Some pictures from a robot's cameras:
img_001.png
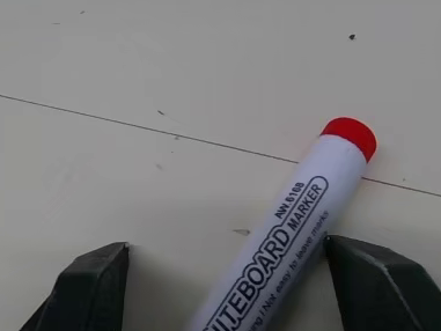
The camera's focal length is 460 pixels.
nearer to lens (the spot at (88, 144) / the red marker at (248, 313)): The red marker at (248, 313)
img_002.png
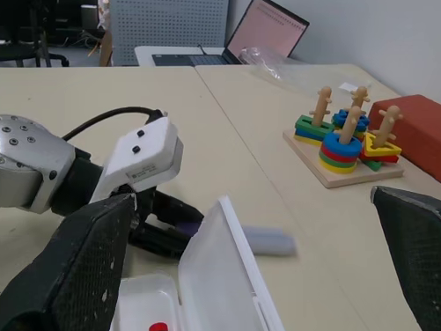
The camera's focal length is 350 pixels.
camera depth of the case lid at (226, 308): 223 mm
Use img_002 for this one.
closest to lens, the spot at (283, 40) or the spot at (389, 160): The spot at (389, 160)
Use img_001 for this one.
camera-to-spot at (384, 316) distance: 73 mm
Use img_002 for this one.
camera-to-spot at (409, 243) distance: 82 mm
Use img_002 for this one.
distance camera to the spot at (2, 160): 247 mm
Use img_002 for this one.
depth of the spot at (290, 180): 460 mm
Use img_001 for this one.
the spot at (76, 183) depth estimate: 114 mm
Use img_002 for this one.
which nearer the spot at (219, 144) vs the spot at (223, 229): The spot at (223, 229)
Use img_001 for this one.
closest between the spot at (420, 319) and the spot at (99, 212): The spot at (420, 319)
